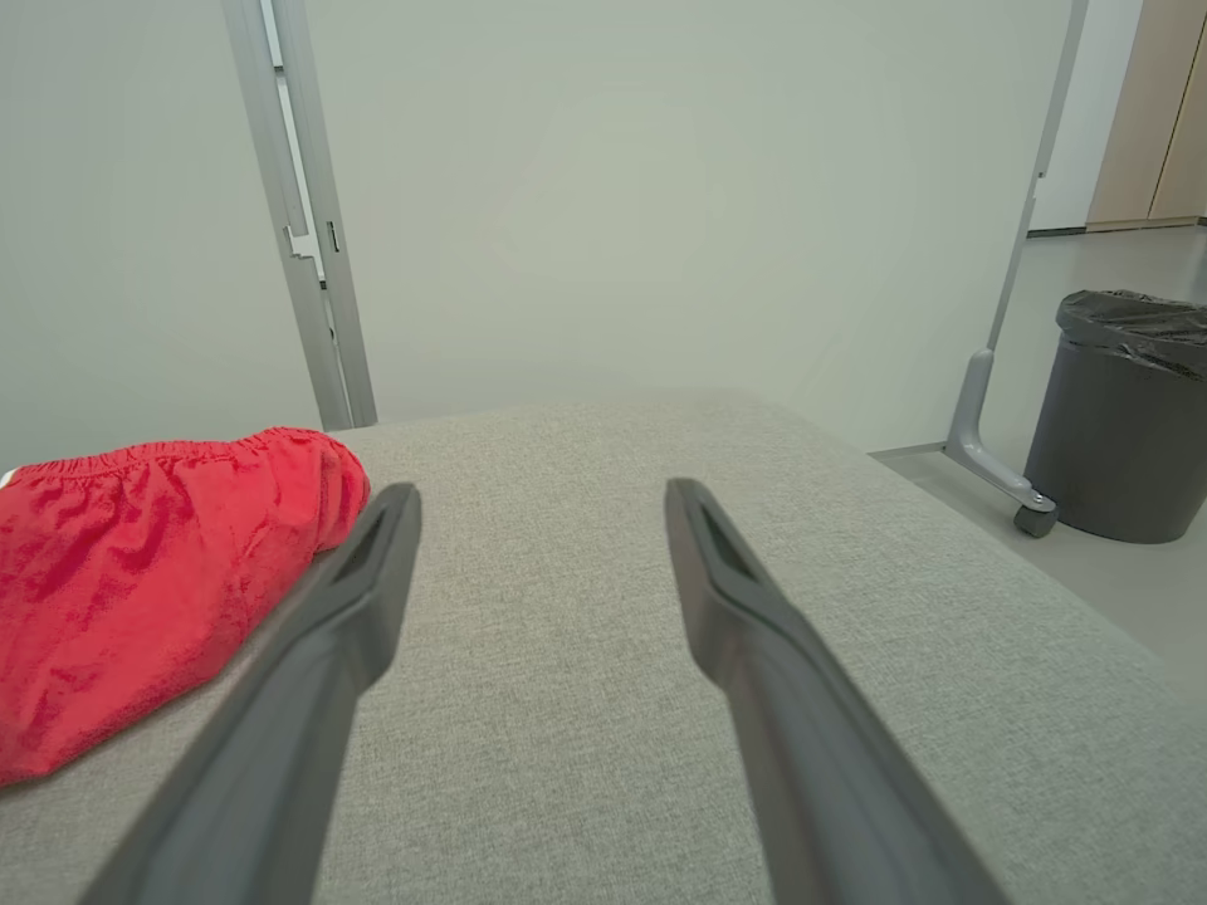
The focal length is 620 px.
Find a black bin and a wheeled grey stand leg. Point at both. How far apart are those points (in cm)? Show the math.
Black bin: pixel (1161, 416), depth ≈ 79.4 cm
Wheeled grey stand leg: pixel (991, 466), depth ≈ 100.2 cm
Difference across the image ≈ 11.0 cm
Depth difference = 100.2 - 79.4 = 20.8 cm
Total distance = √(difference across the image² + depth difference²) = √(11.0² + 20.8²) = 23.5 cm
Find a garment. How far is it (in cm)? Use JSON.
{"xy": [92, 615], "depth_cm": 26.9}
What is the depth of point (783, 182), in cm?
81.1
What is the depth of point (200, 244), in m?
0.71
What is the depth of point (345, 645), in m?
0.08
